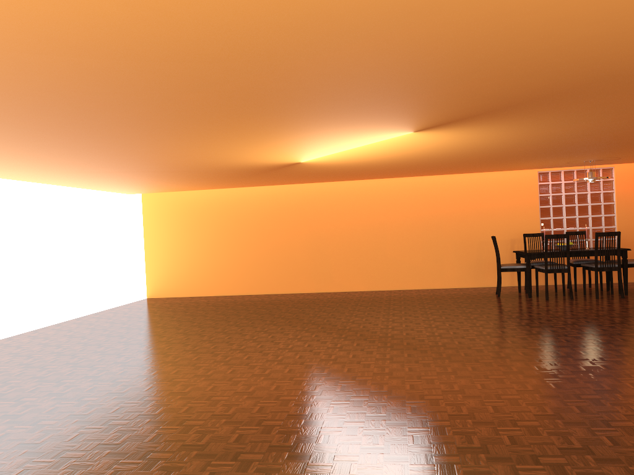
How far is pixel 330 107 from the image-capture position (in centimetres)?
329

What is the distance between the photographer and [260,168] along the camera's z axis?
6.16 meters

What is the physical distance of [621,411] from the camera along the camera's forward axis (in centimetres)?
274

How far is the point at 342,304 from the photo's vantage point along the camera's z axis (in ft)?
23.7

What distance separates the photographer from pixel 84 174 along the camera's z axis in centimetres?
594

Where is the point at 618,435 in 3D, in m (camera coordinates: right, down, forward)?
(1.34, 0.88, 2.44)

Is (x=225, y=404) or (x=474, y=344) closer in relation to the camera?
(x=225, y=404)

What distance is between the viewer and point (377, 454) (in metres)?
2.36

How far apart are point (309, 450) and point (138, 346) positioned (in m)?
3.05

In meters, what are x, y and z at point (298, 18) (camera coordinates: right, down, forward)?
(-0.06, -0.76, 1.90)

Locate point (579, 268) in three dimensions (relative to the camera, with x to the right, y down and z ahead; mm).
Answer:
(3907, 457, 8181)

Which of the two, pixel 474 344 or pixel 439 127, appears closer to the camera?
pixel 439 127

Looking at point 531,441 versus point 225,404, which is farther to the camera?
point 225,404

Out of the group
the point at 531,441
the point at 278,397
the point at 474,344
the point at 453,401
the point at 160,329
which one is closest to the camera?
the point at 531,441

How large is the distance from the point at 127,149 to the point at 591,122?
3.65 meters

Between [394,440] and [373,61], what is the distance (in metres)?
1.72

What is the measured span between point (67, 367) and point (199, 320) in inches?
86.1

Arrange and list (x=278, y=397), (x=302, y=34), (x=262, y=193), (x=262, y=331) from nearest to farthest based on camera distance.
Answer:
(x=302, y=34) → (x=278, y=397) → (x=262, y=331) → (x=262, y=193)

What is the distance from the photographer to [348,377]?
3.63 metres

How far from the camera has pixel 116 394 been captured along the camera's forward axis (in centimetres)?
349

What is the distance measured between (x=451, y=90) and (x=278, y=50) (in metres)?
1.20

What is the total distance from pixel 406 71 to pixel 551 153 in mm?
4136

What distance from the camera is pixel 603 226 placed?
8138mm
